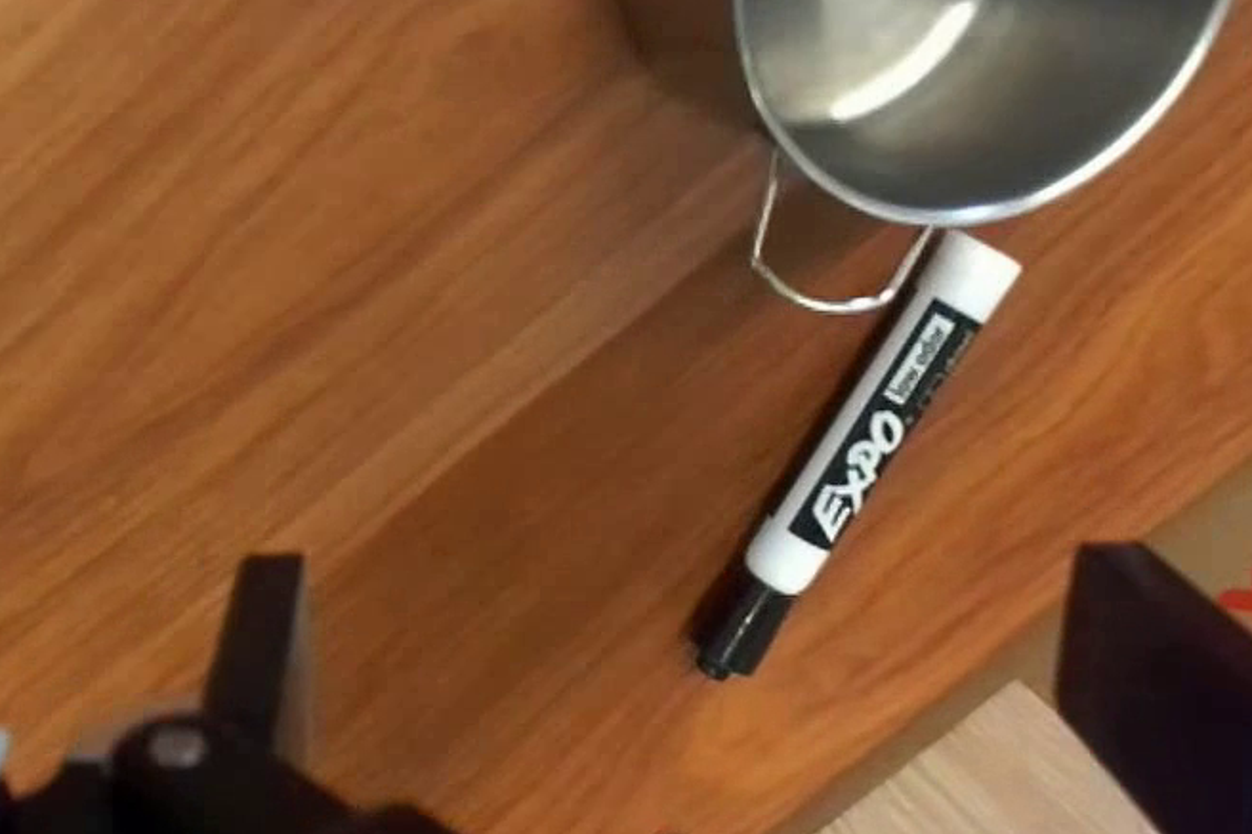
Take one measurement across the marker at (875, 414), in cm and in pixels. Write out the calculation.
Actual size: about 12.1 cm
Edge pixels: (707, 674), (987, 244)
Size in pixels = sqrt((987 - 707)^2 + (674 - 244)^2) = 513 px
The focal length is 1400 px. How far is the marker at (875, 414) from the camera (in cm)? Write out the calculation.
Depth = focal length * actual size / size in pixels = 1400 * 12.1 / 513 = 33.0 cm
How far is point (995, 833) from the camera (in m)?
0.358
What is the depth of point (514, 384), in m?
0.315
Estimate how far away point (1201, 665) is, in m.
0.130
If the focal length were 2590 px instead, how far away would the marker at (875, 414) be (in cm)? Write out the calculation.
Depth = focal length * actual size / size in pixels = 2590 * 12.1 / 513 = 61.1 cm
